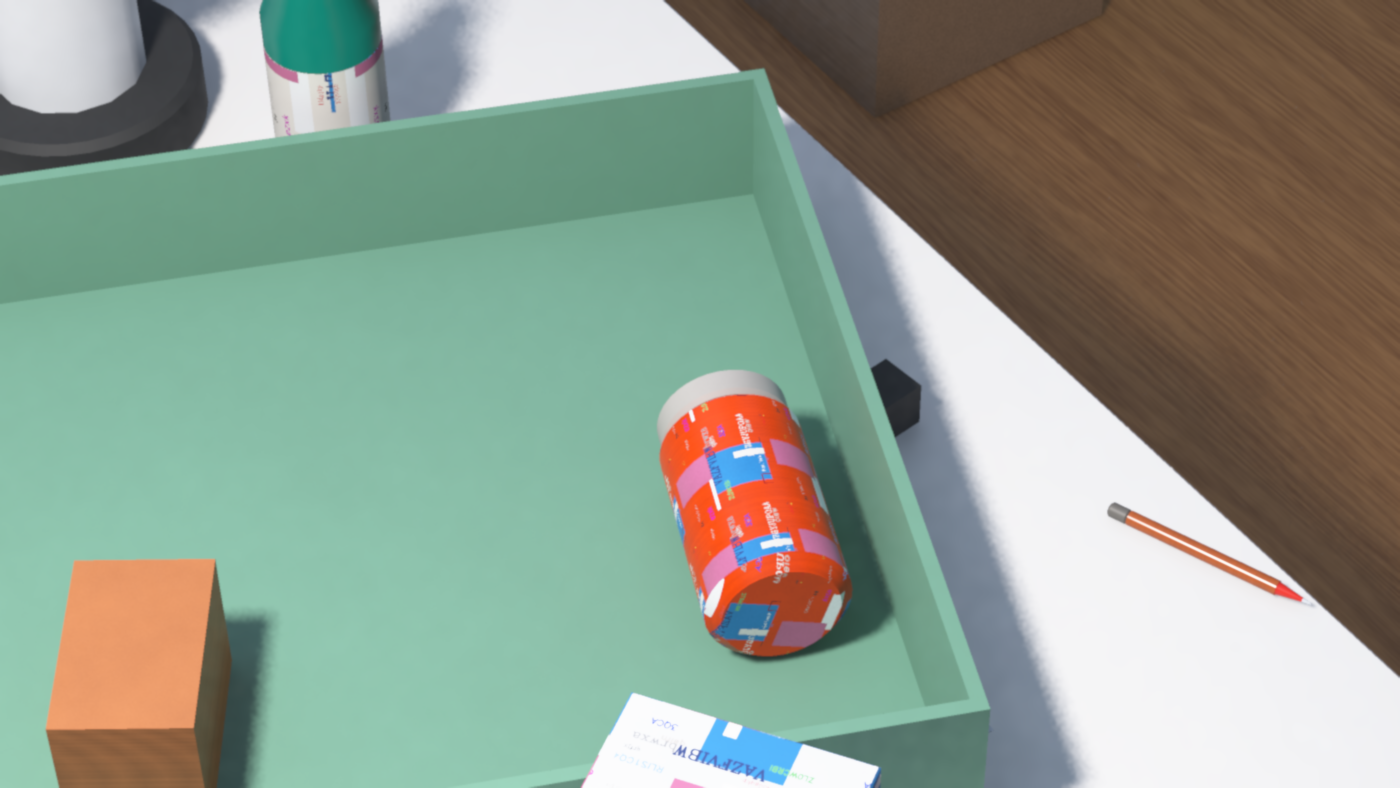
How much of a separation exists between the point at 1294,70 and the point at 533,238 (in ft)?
4.005

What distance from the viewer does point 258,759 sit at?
136.4 centimetres

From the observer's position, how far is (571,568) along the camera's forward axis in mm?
1437

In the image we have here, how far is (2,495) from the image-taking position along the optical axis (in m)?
1.471

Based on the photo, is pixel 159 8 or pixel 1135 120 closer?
pixel 159 8

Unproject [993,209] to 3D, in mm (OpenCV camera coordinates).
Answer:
(225, -142, 2544)

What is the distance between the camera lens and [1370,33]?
8.831 ft

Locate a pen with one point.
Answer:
(1202, 552)

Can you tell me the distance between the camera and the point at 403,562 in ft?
4.727

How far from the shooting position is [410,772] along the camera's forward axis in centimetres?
135.8

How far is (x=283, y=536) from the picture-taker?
145.2 cm

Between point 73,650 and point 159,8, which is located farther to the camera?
point 159,8

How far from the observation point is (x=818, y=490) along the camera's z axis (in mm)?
1405

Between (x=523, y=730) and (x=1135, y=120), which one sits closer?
(x=523, y=730)

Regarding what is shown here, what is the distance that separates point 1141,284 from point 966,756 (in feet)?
4.004

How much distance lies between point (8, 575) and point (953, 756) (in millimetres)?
426

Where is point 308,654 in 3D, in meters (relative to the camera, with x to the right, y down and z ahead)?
(-0.166, 0.110, 1.404)

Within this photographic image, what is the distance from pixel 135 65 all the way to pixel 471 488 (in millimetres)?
305
